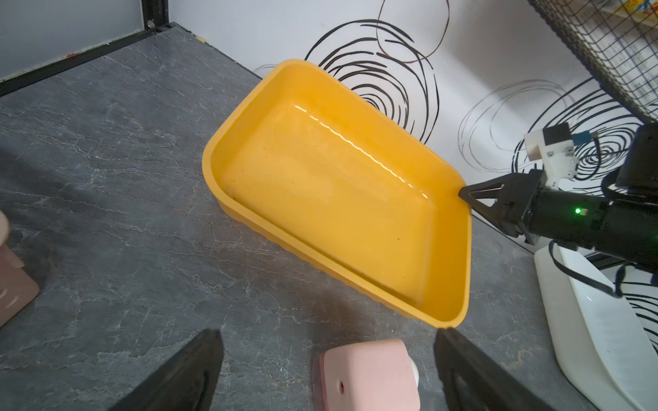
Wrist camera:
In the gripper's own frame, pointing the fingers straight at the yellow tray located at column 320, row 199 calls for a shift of 9mm to the left and 49mm down.
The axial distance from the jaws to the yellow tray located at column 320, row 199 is 231mm.
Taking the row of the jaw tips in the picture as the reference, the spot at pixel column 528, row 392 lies below it.
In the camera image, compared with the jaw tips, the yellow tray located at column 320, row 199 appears higher.
